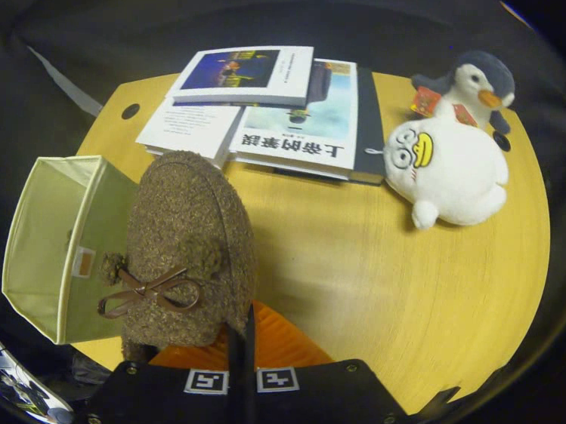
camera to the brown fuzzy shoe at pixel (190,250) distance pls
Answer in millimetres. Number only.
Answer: 105
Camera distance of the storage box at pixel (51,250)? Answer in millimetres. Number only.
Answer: 292
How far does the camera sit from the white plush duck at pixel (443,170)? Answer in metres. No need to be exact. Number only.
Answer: 0.26
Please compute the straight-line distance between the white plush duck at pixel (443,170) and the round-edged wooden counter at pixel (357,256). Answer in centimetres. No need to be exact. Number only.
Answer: 18
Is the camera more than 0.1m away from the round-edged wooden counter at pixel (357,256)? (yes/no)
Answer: Yes
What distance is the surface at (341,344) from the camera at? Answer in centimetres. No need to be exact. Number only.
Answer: 29
